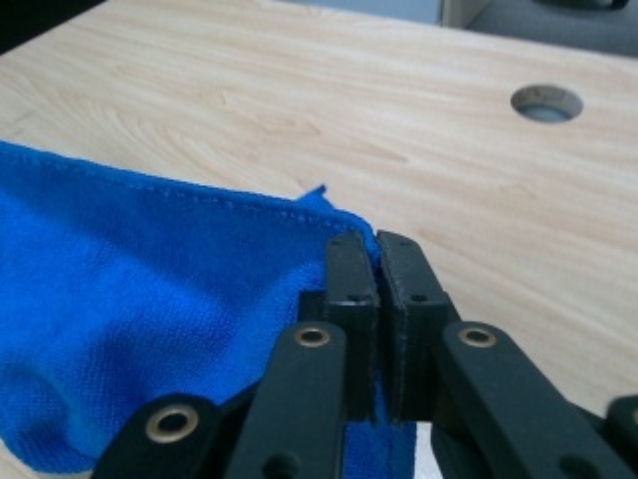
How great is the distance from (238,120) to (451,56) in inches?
7.58

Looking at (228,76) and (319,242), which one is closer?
(319,242)

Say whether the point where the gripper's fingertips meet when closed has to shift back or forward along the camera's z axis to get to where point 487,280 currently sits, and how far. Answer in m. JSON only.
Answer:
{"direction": "forward", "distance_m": 0.115}

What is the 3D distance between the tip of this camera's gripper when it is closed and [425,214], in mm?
161

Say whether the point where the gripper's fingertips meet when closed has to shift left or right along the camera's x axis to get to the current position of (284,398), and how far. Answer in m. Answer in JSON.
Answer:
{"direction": "left", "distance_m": 0.016}

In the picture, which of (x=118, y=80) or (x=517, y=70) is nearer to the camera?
(x=517, y=70)

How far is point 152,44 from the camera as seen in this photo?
46.4cm

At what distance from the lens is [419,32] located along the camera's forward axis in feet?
1.34

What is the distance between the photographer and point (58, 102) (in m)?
0.41

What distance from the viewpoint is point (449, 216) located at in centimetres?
25.8

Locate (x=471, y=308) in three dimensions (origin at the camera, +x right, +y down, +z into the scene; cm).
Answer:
(7.8, 3.5, 21.8)

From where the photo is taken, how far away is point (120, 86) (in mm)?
413

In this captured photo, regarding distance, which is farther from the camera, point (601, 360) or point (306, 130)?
point (306, 130)

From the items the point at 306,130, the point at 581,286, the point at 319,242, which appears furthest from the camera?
the point at 306,130

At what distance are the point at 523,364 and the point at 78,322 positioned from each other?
0.17m

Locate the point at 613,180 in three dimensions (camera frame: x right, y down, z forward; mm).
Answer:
(181, -36, 259)

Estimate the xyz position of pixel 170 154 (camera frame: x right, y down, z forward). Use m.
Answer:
(-0.113, -0.065, 0.335)

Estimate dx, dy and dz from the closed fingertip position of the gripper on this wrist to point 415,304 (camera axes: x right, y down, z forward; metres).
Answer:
(0.005, 0.005, -0.037)

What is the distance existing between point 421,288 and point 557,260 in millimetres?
184

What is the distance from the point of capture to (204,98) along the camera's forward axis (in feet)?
1.25

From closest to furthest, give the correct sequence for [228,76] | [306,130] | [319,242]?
[319,242], [306,130], [228,76]

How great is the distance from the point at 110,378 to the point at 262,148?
204 mm

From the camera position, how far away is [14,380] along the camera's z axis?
0.564ft

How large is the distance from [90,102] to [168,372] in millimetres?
337

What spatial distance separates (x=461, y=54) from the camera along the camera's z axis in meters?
0.37

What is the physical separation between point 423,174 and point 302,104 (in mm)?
128

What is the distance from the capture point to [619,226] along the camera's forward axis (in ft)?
0.78
